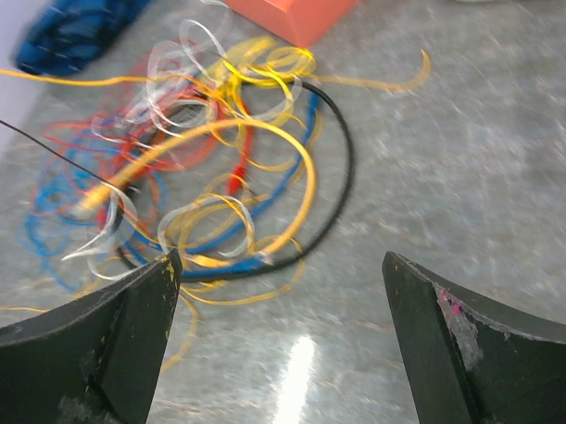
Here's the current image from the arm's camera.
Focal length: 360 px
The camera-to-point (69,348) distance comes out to 0.07 metres.
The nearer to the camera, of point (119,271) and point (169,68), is point (119,271).
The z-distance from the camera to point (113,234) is 0.43 metres.
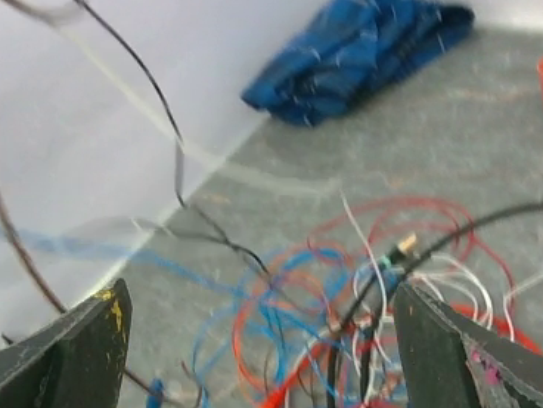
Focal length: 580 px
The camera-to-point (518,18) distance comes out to 0.73 metres.
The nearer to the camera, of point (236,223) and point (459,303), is point (459,303).
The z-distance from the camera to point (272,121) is 0.82 metres.
